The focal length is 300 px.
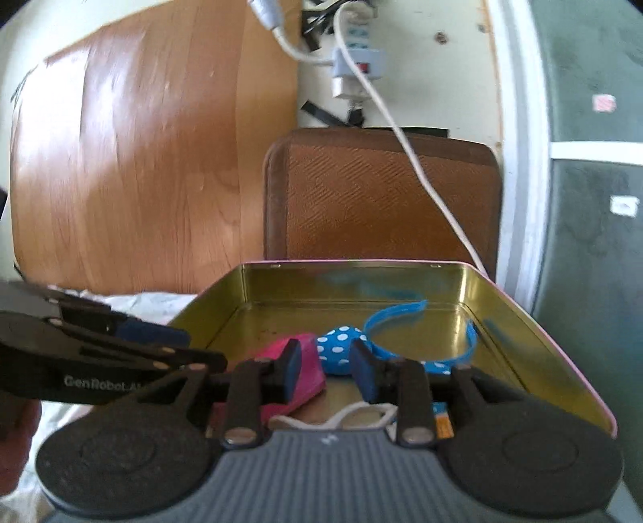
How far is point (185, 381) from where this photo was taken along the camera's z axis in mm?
77

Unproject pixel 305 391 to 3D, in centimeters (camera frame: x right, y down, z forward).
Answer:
(-1.9, 9.0, 22.7)

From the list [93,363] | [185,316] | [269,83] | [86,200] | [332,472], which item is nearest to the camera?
[332,472]

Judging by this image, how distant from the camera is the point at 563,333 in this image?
0.31 meters

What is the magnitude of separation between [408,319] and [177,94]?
1.550 feet

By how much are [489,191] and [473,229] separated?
0.07 m

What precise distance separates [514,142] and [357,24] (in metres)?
0.29

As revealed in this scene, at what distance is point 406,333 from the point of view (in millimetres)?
334

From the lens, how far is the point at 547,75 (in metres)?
0.26

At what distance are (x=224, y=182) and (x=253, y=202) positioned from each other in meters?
0.06

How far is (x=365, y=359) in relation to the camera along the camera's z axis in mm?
112

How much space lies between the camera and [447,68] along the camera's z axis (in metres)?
0.37

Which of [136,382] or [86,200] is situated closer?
[136,382]

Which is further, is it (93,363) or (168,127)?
(168,127)

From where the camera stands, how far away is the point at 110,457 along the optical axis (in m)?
0.04

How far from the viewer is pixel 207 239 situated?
449 millimetres

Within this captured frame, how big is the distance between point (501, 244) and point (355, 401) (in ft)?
1.23

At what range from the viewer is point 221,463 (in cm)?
4.7

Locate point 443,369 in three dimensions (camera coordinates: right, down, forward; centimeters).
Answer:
(9.8, 7.8, 23.4)

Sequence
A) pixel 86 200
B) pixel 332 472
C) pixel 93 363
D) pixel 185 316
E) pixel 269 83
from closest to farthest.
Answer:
pixel 332 472 < pixel 93 363 < pixel 185 316 < pixel 269 83 < pixel 86 200

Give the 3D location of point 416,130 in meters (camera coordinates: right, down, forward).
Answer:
(0.132, -0.223, 0.399)

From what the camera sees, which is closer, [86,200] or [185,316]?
[185,316]

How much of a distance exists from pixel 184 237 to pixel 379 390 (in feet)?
1.47
